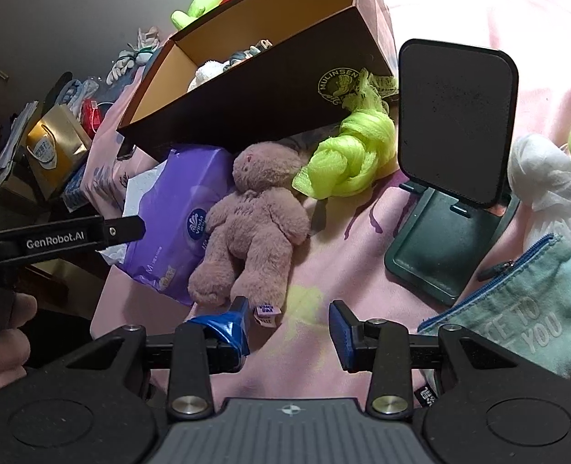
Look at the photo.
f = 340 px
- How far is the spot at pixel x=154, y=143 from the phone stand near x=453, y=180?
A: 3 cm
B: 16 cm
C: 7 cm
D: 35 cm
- D
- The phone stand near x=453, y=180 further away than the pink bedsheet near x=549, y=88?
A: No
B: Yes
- A
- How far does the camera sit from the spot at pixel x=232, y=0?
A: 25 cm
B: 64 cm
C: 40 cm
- C
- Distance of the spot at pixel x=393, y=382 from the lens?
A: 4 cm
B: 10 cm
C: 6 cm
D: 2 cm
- C
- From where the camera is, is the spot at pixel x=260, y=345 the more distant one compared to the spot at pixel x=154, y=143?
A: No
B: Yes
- A
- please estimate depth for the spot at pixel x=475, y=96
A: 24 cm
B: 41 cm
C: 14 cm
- C
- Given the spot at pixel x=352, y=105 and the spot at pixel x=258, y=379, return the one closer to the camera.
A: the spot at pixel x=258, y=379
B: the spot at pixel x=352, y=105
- A
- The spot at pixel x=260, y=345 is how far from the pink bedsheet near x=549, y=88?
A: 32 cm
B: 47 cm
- A
